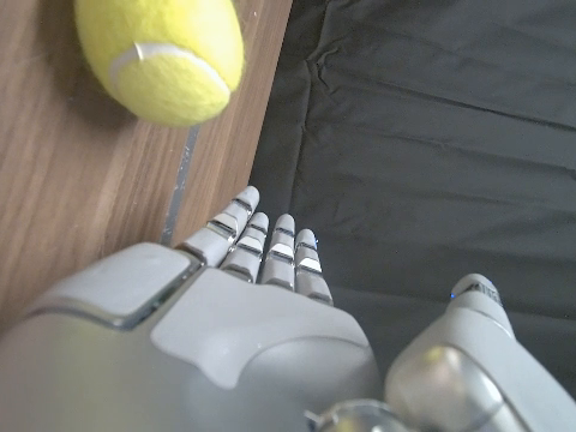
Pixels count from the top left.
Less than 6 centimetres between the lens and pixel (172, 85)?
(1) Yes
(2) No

2

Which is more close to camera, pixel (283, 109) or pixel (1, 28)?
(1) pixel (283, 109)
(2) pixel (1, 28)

2

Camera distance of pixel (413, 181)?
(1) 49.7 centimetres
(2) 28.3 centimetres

1

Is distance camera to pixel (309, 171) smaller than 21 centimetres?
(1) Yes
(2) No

2

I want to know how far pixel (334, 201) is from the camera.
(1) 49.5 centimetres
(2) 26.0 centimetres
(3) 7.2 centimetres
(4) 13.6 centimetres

1

